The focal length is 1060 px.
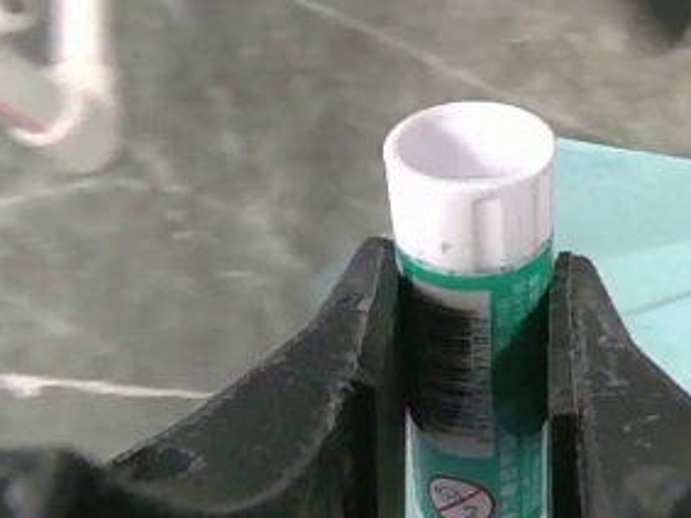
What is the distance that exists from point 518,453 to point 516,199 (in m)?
0.042

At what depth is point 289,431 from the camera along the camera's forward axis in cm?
8.7

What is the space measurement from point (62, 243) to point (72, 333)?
4.3cm

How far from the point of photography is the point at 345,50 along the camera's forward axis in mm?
500

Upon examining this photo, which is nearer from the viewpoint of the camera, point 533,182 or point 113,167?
point 533,182

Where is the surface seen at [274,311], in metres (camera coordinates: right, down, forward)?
(-0.028, 0.022, 0.476)

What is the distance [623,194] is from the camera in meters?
0.433

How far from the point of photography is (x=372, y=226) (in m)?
0.473

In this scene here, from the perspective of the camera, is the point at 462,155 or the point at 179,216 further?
the point at 179,216

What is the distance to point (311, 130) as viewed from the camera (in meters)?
0.494

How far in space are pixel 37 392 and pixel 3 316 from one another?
0.041 m

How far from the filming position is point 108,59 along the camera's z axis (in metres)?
0.516

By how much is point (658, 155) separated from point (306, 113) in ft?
0.539

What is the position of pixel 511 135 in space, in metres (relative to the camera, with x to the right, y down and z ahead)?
(0.020, -0.015, 0.123)

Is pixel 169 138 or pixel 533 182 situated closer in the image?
pixel 533 182

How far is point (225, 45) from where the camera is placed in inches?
20.48

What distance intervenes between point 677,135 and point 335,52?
0.166 meters

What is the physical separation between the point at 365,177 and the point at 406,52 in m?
0.063

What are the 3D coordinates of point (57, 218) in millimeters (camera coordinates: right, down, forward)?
(-130, -20, 520)

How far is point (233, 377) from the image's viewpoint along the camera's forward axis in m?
0.474

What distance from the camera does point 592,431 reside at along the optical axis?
0.083 meters
